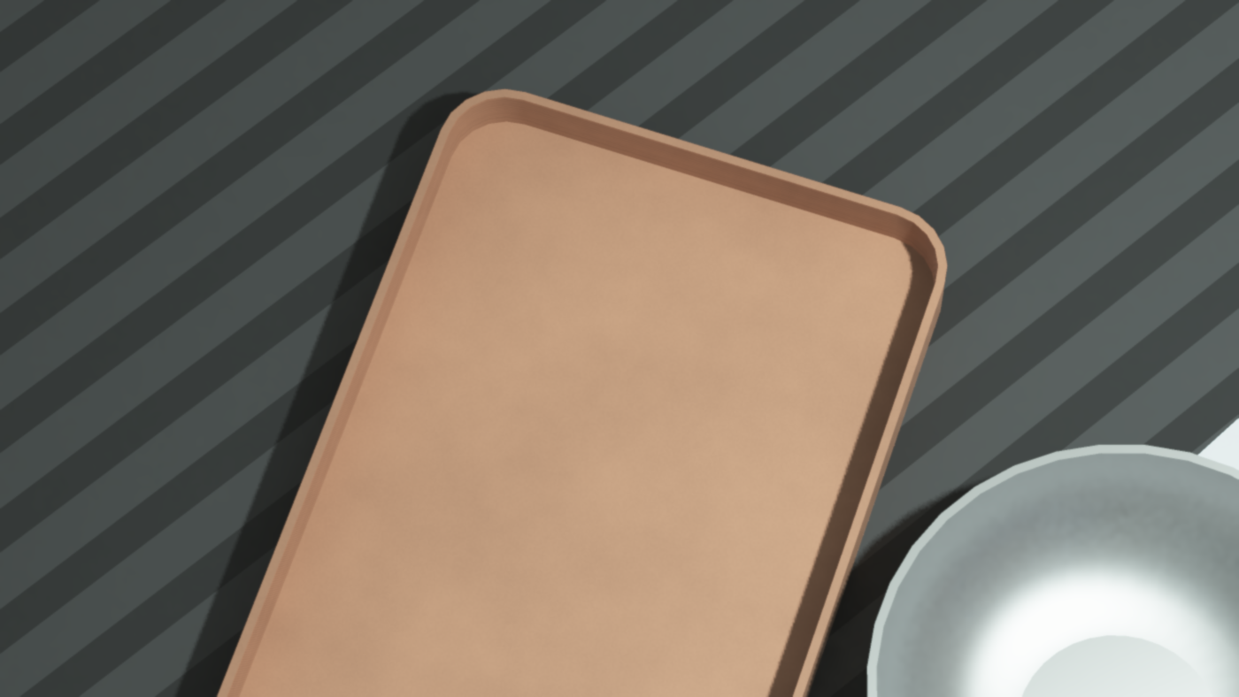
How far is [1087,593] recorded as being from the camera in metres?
1.577

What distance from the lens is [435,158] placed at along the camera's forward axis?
162.4 cm

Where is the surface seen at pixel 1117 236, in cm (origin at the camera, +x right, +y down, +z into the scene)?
(17.6, -4.0, 163.6)

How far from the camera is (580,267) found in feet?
5.345

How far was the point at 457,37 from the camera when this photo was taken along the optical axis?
1668mm

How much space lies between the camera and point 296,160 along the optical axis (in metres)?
1.649

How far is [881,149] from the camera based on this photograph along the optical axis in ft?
5.412

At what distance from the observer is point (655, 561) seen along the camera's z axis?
1587mm

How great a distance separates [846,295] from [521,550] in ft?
0.486

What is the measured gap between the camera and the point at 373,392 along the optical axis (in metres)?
1.612

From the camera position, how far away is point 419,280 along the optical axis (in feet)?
5.340

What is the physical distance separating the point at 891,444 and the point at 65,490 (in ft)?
0.941

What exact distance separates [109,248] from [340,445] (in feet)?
0.372

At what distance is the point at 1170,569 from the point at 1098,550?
25mm

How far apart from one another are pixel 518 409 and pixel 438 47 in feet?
0.477

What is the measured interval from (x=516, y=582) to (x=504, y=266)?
118 mm

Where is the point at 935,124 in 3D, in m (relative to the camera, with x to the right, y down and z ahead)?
(0.113, -0.080, 1.653)

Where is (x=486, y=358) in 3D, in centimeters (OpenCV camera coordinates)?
(-4.7, 0.4, 161.6)
